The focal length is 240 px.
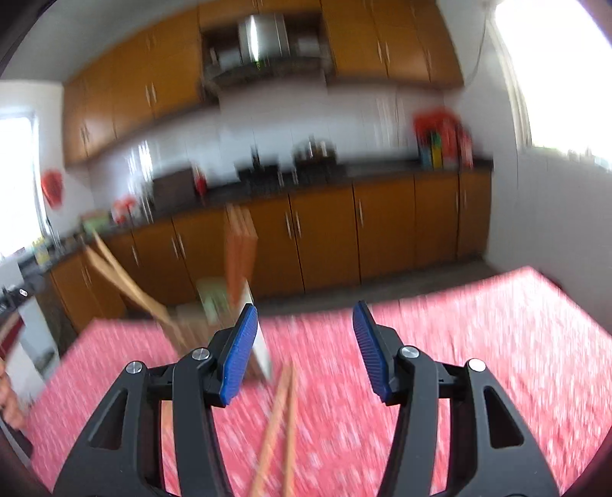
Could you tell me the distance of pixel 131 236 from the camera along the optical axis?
4.344 feet

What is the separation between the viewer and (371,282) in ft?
5.187

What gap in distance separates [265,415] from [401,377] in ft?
0.887

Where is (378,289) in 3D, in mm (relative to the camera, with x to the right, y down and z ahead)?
(495, 279, 1545)

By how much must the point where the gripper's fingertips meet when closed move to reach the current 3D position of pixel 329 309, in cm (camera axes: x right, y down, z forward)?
(14.6, 34.4, 130.6)

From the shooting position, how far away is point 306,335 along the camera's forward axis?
0.399 metres

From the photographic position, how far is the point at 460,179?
1326mm

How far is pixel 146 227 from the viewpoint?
1.312 metres

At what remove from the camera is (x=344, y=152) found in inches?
69.63

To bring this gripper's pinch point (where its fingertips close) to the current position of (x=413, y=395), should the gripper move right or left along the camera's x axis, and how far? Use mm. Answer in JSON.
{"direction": "right", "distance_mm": 30}

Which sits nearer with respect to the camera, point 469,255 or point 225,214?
point 225,214

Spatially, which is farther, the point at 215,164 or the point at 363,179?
the point at 215,164

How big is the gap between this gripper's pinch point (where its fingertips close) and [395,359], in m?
0.064

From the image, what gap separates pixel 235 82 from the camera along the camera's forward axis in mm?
1345

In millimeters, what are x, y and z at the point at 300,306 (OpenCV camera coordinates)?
(-30, 377, 1514)

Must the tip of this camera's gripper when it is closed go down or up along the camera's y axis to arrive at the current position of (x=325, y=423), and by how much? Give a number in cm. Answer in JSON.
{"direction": "down", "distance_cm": 18.0}

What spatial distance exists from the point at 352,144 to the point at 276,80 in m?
0.807

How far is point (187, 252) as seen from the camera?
139.3 cm

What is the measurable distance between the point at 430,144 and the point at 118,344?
221.3 cm

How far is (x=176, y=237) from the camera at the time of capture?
4.443 ft

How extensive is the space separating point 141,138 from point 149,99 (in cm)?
51.5

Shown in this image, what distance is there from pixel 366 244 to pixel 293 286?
1.774 feet

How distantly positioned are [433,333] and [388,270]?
1248 mm

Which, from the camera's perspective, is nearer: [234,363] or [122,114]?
[234,363]

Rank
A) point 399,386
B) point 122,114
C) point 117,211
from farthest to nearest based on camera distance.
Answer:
point 117,211 → point 122,114 → point 399,386

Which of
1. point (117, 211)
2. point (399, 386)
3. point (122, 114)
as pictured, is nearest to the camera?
point (399, 386)

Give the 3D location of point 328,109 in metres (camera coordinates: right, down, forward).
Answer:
(0.182, -1.108, 1.642)
